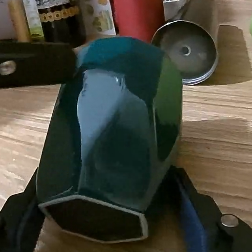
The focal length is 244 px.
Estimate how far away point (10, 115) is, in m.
0.230
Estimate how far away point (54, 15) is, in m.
0.352
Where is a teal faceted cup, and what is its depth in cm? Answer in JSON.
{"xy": [113, 135], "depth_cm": 8.7}
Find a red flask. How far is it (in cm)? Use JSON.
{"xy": [136, 1], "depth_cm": 25.7}
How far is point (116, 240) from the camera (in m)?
0.098
